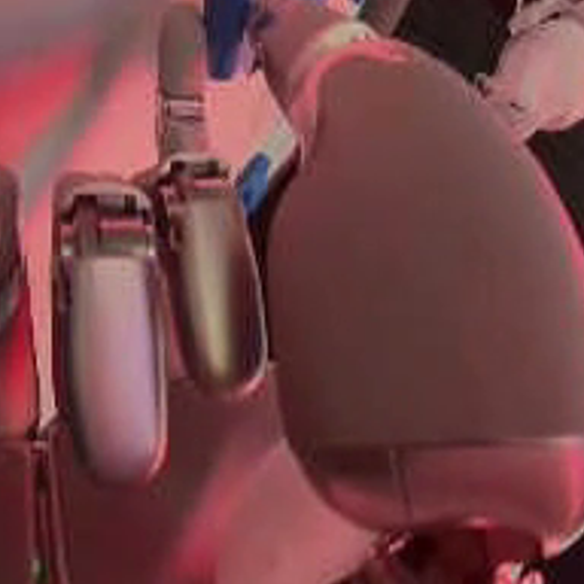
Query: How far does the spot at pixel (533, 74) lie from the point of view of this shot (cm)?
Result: 34.3 cm
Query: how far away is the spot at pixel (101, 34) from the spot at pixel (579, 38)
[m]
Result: 0.435 m
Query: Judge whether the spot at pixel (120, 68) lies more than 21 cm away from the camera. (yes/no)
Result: No
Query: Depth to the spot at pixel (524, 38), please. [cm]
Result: 35.5 cm
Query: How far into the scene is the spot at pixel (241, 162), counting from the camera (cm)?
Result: 31.9 cm
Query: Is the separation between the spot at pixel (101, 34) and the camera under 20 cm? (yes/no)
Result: Yes
